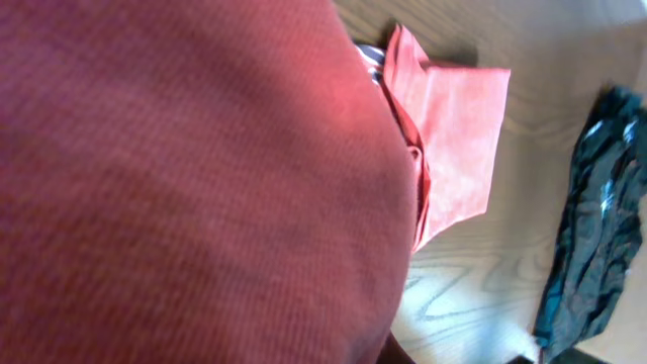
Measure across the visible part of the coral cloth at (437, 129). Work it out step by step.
Actual span ≈ 15.8 cm
Opposite edges: (421, 246), (447, 66)
Apparent span = √((447 − 421)² + (246 − 66)²) = 182 px
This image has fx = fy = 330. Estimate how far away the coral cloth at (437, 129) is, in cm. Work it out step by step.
Depth = focal length × actual span / apparent span = 330 × 15.8 / 182 = 28.6 cm
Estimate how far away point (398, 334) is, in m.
0.359
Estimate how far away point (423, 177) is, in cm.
28.0
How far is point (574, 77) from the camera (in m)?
0.539
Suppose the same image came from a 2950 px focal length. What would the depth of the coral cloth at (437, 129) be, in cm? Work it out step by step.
Depth = focal length × actual span / apparent span = 2950 × 15.8 / 182 = 256.1 cm
